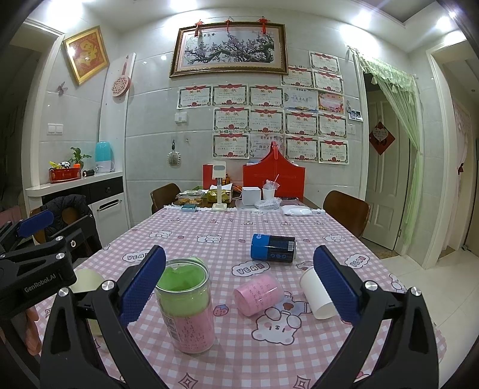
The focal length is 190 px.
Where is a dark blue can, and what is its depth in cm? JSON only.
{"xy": [273, 248], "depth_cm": 42.6}
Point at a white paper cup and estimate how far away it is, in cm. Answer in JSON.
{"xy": [317, 296], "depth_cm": 25.1}
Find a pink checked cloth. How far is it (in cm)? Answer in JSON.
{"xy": [227, 227], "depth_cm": 68.1}
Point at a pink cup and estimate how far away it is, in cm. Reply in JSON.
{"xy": [259, 295], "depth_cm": 26.3}
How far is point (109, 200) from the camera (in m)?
1.242
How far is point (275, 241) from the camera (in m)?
0.436
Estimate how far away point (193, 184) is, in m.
1.427
